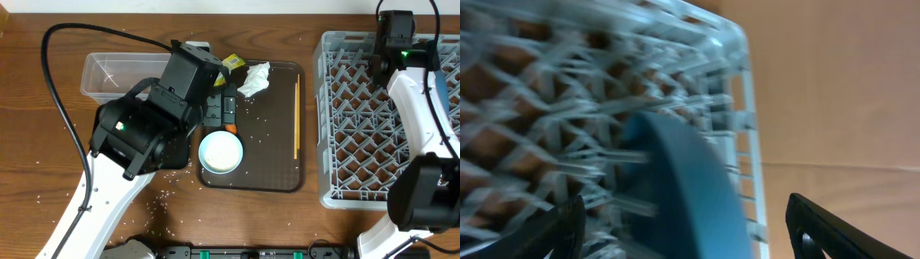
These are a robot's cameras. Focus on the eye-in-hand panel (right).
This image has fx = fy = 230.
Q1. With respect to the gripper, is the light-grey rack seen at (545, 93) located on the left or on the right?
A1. Left.

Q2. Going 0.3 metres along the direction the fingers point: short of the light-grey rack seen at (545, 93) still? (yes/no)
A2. No.

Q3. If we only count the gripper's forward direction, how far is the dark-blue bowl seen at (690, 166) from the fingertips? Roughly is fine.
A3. Around 2 inches.

